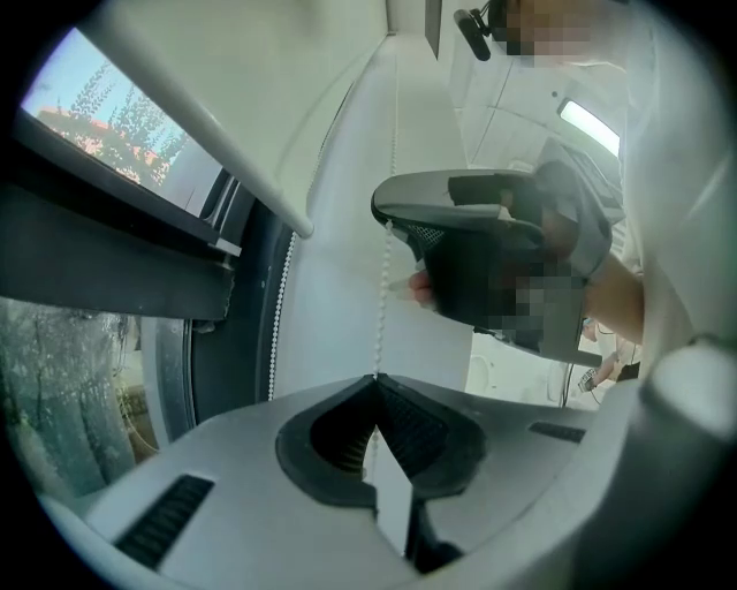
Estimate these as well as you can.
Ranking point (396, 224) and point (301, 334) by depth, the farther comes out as point (301, 334).
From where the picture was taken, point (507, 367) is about 1.306 metres away.
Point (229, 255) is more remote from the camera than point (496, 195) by 0.101 metres.
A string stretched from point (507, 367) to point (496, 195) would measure 1.887 metres.
